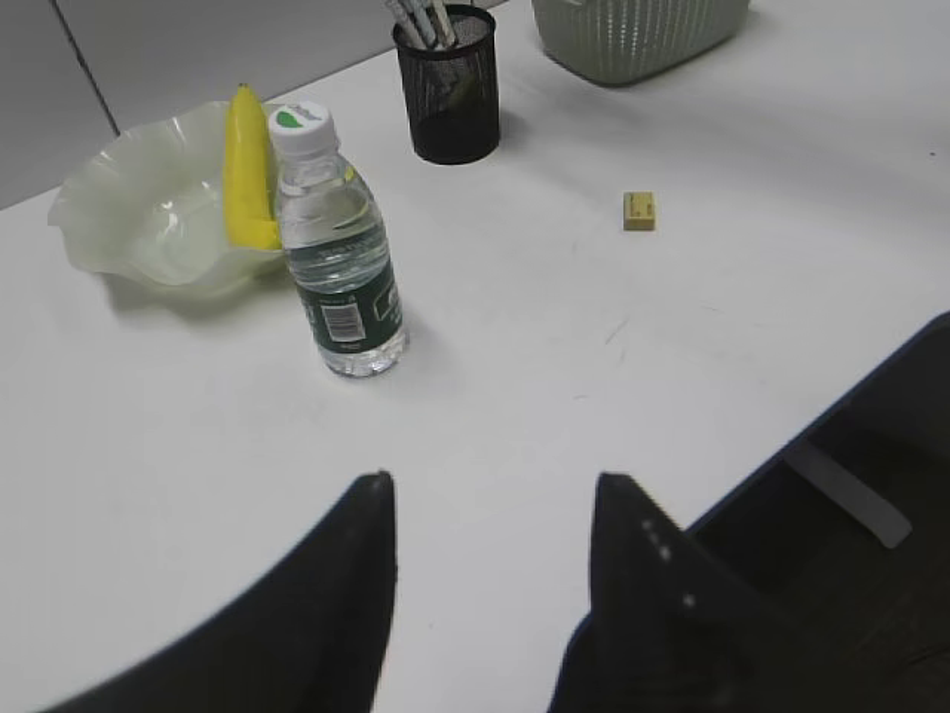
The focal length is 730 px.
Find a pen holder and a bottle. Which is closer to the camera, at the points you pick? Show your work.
Pen holder: at (450, 85), depth ≈ 56.9 cm
Bottle: at (334, 241), depth ≈ 38.8 cm
Comparison: 38.8 < 56.9
Closer: bottle
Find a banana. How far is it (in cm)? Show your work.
Pixel: (248, 219)
Edges: (224, 170), (269, 166)
Size in the image = √((269 - 224)² + (170 - 166)²) = 45 px
True size ≈ 3.4 cm
Depth = focal length · true size / size in the image = 730 · 3.4 / 45 = 55.2 cm
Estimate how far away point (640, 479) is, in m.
0.399
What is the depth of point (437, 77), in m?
0.563
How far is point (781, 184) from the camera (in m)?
0.563
